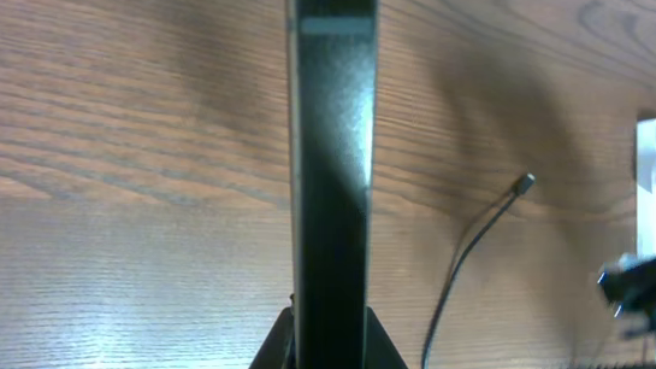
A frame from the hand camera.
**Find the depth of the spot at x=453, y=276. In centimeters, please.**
About 39.3cm

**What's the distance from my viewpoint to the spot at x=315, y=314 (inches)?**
About 2.4in

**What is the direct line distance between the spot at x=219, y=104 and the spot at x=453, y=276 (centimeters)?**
About 27.7cm

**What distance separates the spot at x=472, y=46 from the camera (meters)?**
About 0.416m

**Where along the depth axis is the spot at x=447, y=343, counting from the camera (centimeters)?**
About 39.0cm

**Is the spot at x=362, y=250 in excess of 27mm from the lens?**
Yes

